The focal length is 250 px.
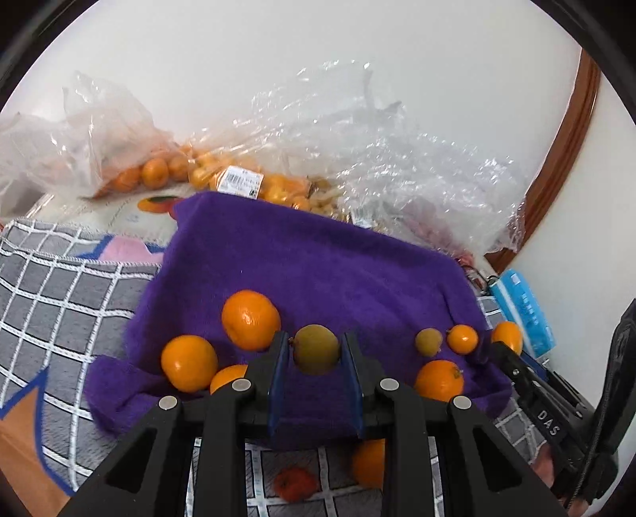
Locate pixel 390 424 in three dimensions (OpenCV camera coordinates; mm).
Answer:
(24, 46, 63)

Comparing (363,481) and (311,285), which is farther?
(311,285)

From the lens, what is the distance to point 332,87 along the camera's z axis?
22.0 cm

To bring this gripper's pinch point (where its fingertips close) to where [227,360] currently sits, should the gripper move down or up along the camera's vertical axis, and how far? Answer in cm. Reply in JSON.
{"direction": "down", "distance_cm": 2.1}

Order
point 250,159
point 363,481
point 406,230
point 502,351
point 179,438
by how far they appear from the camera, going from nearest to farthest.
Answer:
1. point 179,438
2. point 363,481
3. point 502,351
4. point 250,159
5. point 406,230

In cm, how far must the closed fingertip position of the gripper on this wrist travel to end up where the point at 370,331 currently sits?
9.5

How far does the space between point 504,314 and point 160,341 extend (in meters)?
0.441

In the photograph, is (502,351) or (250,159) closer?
(502,351)

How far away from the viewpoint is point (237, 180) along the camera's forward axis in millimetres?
266

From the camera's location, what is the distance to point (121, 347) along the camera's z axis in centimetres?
11.9

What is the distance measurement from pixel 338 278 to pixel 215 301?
121 mm

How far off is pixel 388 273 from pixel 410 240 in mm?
68

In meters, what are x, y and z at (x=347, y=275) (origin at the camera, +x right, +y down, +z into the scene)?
(0.034, -0.001, 0.252)

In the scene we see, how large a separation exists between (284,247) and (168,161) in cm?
20.7

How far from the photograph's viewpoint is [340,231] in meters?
0.262

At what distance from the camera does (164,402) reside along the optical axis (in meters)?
0.062

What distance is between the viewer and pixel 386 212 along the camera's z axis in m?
0.289

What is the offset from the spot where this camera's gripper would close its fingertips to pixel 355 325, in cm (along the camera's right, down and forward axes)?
(3.6, 0.8, 7.9)

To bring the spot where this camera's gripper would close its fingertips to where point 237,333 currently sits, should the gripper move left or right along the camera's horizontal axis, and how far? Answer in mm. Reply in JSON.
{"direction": "left", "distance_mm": 46}

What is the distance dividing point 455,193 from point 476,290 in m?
0.168

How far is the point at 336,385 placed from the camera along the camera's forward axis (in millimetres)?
164

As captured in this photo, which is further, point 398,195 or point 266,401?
point 398,195

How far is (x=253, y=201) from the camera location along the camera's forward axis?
23.1 centimetres

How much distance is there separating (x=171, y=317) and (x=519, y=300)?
443 millimetres

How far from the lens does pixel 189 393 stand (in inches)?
4.44

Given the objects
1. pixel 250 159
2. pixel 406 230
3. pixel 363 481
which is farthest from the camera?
pixel 406 230

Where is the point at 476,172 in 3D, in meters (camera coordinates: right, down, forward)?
(0.172, -0.110, 0.200)
